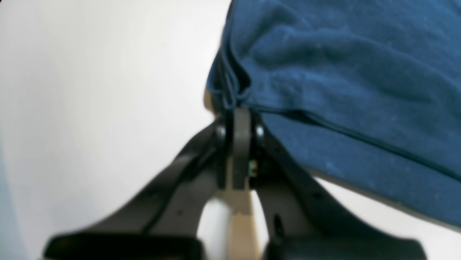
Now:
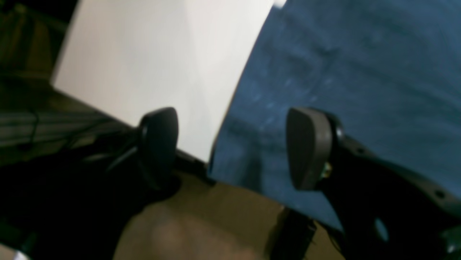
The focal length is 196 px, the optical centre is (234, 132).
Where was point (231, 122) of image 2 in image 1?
out of view
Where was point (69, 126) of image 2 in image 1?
out of view
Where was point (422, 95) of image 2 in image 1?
out of view
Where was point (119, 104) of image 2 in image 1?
out of view
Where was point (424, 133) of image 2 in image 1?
out of view
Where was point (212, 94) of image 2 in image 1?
out of view
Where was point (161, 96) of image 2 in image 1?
out of view
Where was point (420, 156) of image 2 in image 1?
out of view
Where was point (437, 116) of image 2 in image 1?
out of view
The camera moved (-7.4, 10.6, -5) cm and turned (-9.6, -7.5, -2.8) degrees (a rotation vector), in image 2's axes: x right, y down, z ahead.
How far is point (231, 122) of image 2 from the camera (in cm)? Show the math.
Same point in image 1: out of view, so can't triangulate
Estimated depth: about 17.8 cm
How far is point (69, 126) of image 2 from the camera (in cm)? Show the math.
Same point in image 1: out of view, so can't triangulate
Estimated depth: about 57.6 cm
